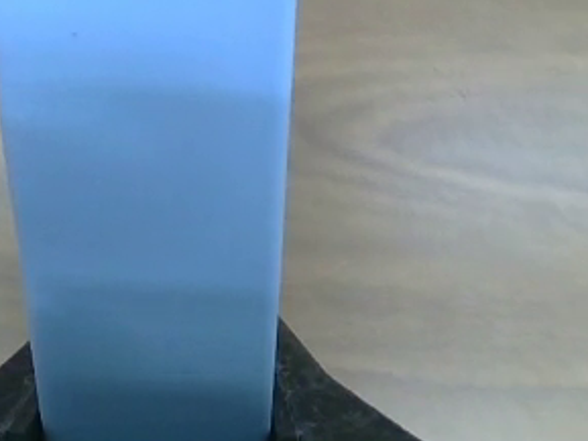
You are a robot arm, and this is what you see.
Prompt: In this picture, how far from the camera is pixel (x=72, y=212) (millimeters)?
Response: roughly 78 mm

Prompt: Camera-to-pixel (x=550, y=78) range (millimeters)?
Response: roughly 225 mm

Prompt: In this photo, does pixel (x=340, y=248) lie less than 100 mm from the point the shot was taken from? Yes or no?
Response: no

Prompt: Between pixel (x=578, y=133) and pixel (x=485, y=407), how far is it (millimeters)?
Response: roughly 80 mm

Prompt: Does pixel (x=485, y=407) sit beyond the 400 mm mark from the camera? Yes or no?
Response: no

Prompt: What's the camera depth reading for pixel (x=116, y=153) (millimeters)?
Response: roughly 76 mm

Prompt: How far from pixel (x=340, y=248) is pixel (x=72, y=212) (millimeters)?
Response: roughly 145 mm

